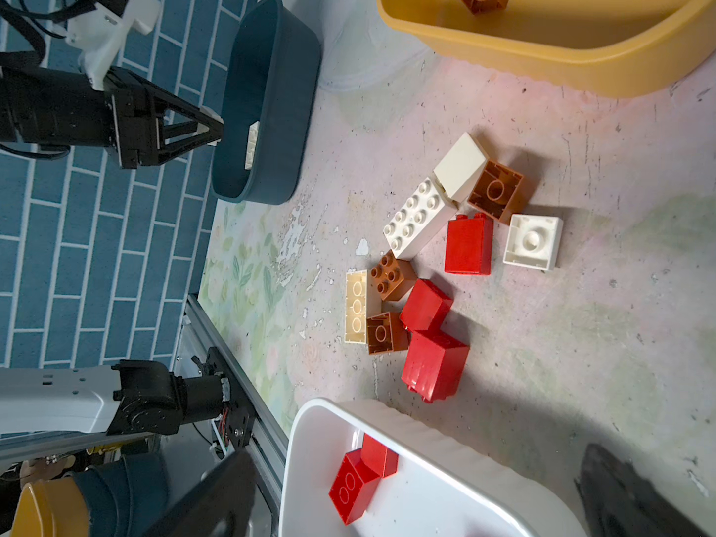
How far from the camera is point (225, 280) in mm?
649

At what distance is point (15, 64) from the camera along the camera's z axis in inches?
11.73

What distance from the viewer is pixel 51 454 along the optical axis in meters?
0.73

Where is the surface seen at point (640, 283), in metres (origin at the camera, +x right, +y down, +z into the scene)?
(0.159, 0.008, 0.166)

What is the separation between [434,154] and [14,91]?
33.4 cm

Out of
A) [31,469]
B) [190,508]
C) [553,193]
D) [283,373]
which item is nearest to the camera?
[190,508]

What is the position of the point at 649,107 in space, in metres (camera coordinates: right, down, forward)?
(0.170, -0.088, 0.171)

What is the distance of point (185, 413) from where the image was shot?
513 millimetres

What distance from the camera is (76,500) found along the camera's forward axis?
68.9cm

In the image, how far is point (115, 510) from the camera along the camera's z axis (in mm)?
708

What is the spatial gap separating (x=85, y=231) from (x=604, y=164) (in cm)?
80.0

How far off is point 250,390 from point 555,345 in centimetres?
44.4

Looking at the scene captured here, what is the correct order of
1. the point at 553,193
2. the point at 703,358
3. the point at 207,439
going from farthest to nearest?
the point at 207,439
the point at 553,193
the point at 703,358

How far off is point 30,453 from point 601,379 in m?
0.94

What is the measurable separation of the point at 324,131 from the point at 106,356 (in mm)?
652

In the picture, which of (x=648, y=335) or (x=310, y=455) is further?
(x=310, y=455)

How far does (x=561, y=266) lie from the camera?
0.657ft

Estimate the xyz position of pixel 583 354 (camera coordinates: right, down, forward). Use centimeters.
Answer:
(13.8, 4.9, 18.5)

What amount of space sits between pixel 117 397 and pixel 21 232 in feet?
1.21

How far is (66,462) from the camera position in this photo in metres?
0.79

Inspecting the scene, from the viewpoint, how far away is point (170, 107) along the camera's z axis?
352 millimetres

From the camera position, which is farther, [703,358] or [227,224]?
[227,224]

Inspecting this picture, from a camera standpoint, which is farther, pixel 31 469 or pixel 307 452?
pixel 31 469
